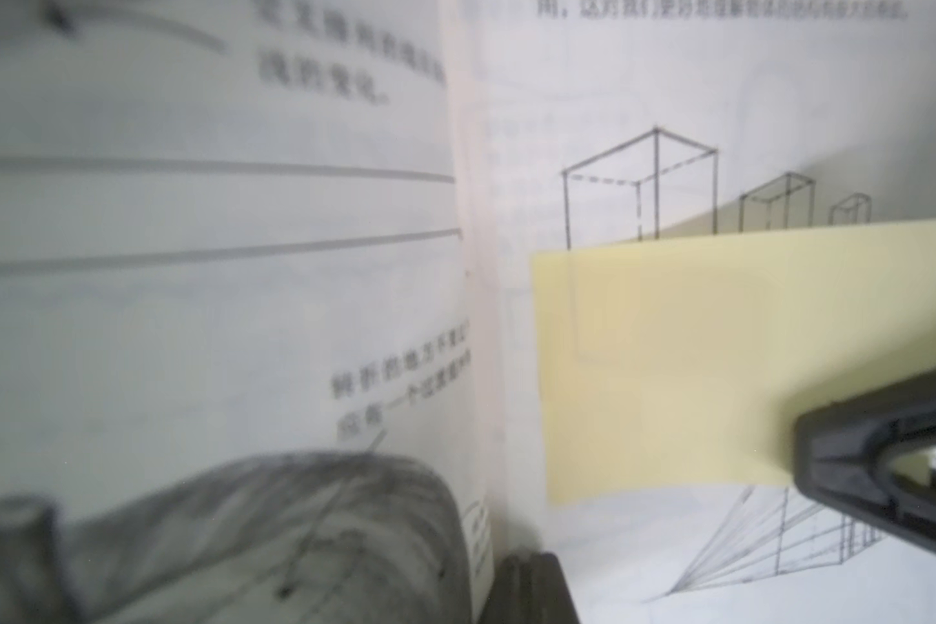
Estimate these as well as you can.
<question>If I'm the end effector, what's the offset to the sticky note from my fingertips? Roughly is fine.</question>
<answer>That's 0.04 meters right, 0.04 meters up and 0.02 meters forward.</answer>
